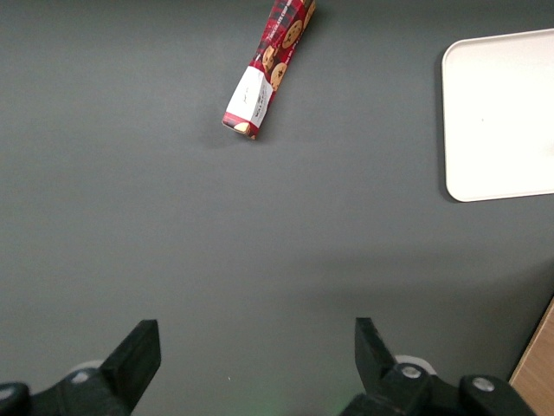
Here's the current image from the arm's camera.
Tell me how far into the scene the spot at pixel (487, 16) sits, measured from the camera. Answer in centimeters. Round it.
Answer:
54 cm
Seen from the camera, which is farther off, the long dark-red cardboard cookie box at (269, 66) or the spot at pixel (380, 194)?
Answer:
the spot at pixel (380, 194)
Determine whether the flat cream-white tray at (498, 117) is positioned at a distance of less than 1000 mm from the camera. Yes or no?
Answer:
yes
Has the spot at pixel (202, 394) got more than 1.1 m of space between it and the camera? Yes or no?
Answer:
no
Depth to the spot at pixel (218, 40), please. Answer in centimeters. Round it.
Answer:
56 cm
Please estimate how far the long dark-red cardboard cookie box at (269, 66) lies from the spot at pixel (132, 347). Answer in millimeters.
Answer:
462 mm
